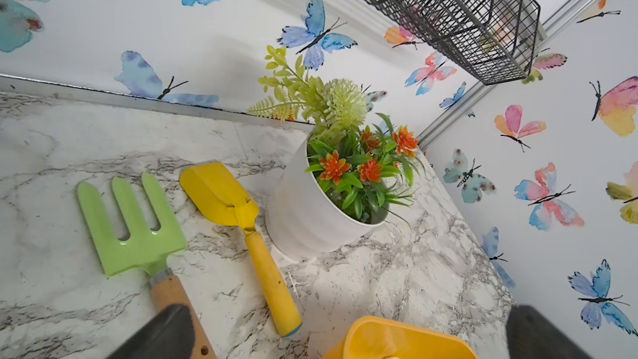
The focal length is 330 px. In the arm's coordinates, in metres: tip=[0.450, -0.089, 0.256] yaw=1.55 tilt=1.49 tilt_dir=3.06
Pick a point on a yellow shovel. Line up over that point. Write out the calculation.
Yellow shovel: at (213, 189)
Spot straight below the gripper: below the picture
Error right in the picture ≈ -0.019 m
Error up in the picture ≈ 0.221 m
Picture right, in the arm's axes = (cos(yaw), sin(yaw)) = (cos(1.55), sin(1.55)) = (0.021, 1.000)
Picture up, in the arm's axes = (-sin(yaw), cos(yaw)) = (-1.000, 0.021)
Move = error right × picture right + error up × picture up = -0.019 × (0.021, 1.000) + 0.221 × (-1.000, 0.021) = (-0.221, -0.014) m
Goal = tip + move = (0.450, -0.089) + (-0.221, -0.014) = (0.229, -0.103) m
Distance to move = √((-0.221)² + (-0.014)²) = 0.221 m
Lined up already (within 0.02 m)? 0.221 ≥ 0.02, so no
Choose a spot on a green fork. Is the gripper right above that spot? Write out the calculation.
Green fork: at (144, 250)
Spot straight below the gripper: below the picture
Error right in the picture ≈ -0.048 m
Error up in the picture ≈ 0.142 m
Picture right, in the arm's axes = (cos(yaw), sin(yaw)) = (cos(1.55), sin(1.55)) = (0.021, 1.000)
Picture up, in the arm's axes = (-sin(yaw), cos(yaw)) = (-1.000, 0.021)
Move = error right × picture right + error up × picture up = -0.048 × (0.021, 1.000) + 0.142 × (-1.000, 0.021) = (-0.143, -0.045) m
Goal = tip + move = (0.450, -0.089) + (-0.143, -0.045) = (0.307, -0.134) m
Distance to move = √((-0.143)² + (-0.045)²) = 0.150 m
Lined up (within 0.02 m)? 0.150 ≥ 0.02, so no
